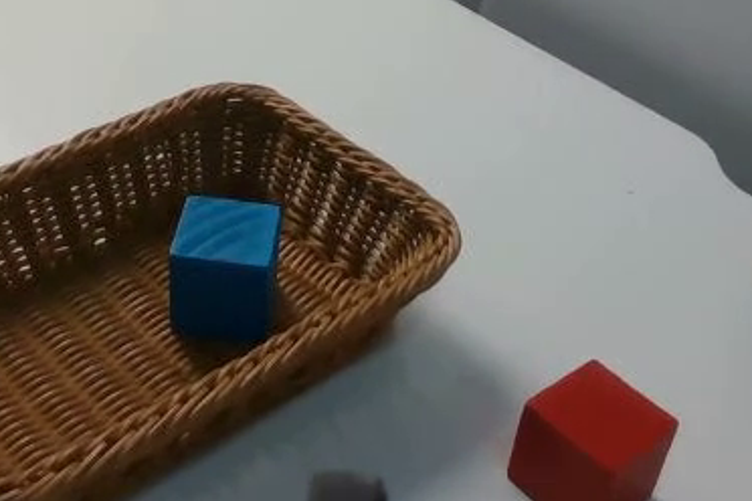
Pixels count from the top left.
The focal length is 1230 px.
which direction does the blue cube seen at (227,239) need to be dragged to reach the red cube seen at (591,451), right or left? right
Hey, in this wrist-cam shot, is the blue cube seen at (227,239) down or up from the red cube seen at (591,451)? up
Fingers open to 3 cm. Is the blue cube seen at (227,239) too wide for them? Yes
